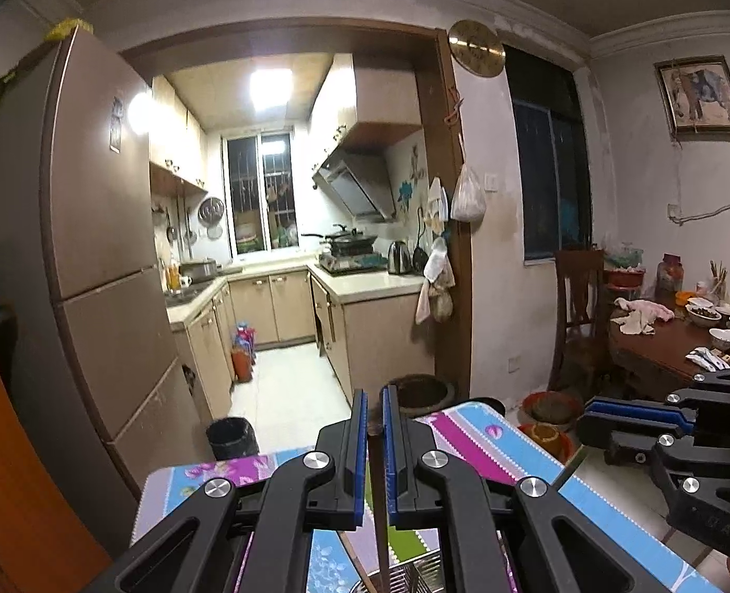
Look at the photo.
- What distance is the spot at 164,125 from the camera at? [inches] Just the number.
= 64.0
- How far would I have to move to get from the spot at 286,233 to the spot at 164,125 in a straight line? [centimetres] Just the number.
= 196.8
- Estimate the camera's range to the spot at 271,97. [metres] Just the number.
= 2.351
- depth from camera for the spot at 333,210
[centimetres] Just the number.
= 328.5
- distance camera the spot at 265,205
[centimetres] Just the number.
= 331.9
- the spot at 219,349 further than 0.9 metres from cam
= Yep
